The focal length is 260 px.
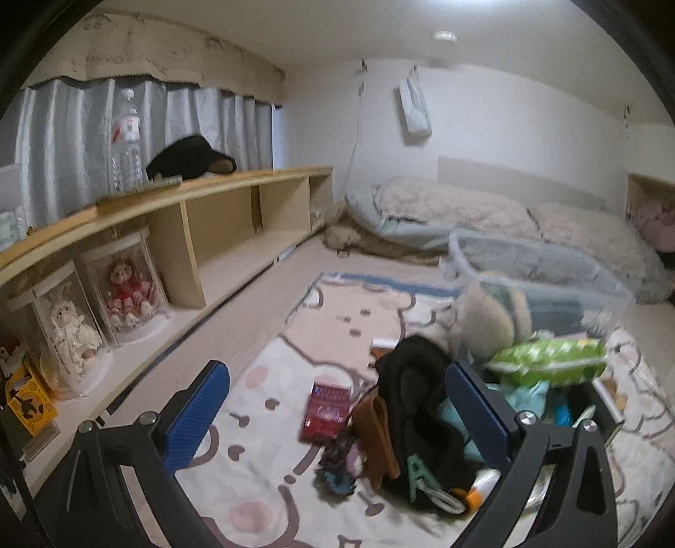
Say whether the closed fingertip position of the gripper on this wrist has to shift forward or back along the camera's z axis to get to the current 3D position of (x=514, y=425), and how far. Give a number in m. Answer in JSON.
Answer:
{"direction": "back", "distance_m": 0.073}

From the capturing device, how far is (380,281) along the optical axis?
712mm

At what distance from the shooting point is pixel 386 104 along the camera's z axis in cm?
106.3

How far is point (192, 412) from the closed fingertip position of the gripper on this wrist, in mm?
76

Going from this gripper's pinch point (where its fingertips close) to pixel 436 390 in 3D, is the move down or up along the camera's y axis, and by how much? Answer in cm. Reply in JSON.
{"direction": "down", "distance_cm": 8.4}

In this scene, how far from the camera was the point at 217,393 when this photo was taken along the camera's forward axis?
0.09 m

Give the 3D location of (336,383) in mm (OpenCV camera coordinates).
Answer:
(3, 149, 388)

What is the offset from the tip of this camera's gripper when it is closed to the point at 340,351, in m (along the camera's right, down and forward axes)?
(0.011, 0.079, 0.330)

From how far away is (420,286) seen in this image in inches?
27.67

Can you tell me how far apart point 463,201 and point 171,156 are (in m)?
0.99

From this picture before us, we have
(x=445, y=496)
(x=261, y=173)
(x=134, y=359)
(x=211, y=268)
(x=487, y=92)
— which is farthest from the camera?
(x=487, y=92)

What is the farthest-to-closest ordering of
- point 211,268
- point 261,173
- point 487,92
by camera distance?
point 487,92, point 211,268, point 261,173

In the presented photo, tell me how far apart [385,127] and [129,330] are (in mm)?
1350

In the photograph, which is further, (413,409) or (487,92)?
(487,92)

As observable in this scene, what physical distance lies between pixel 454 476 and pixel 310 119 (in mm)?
1530

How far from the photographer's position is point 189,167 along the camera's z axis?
47.3cm

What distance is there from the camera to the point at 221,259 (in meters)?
0.83

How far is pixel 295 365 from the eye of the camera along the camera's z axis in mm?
410

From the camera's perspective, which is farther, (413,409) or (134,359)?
(134,359)

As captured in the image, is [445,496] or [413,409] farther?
[413,409]

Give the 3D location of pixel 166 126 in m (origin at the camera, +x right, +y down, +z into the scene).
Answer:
(-0.559, -0.539, 0.599)

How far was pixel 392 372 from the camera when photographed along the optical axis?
0.30m

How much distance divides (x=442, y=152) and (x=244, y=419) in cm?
135.7

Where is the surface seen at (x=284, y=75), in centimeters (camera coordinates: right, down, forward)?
(-29.3, -123.2, 109.6)

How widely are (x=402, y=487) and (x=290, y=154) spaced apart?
1.51 meters

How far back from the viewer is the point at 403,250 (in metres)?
0.91

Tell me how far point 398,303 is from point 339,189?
94.0 cm
